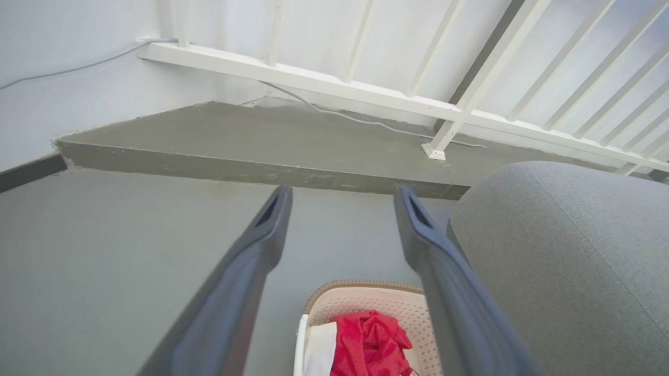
[request] From the camera, how far is the point at (589, 71)? Use centimetres. Reply in plain English.
[reply] I'd estimate 85.7 cm.
[request] is the point at (538, 13) more distant from the lens than the point at (160, 315)
[reply] Yes
[request] How far from the point at (160, 315) is the point at (102, 19)? Use centimetres. Reply in plain English.
[reply] Straight line: 54.7 cm.
[request] Estimate how far from the lens the point at (195, 182) is. Use centimetres. Reply in plain English.
[reply] 63.1 cm, roughly.
[request] Please tell me the depth of the point at (102, 19) as seen from the camera. Use centimetres. Reply in plain English.
[reply] I'd say 44.7 cm.
[request] Find the distance between the point at (133, 91) and the camera. Use centimetres. Reply in plain English.
[reply] It's 57.4 cm away.
[request] Is it more than 50 cm from the camera to the point at (309, 166)?
[reply] Yes
